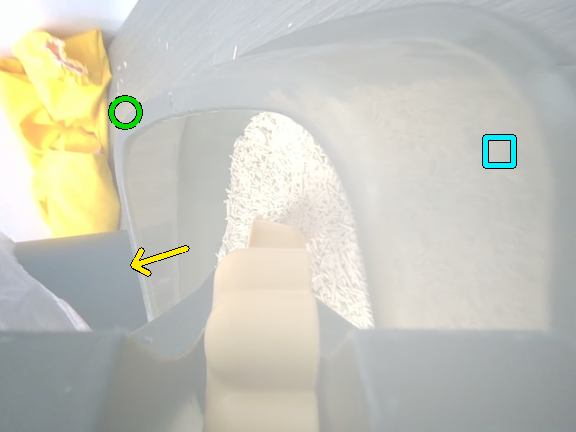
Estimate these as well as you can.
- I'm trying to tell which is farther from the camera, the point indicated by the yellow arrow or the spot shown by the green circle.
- The spot shown by the green circle
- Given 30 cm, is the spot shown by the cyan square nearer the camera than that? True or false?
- True
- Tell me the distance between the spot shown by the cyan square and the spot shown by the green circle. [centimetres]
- 55.7 cm
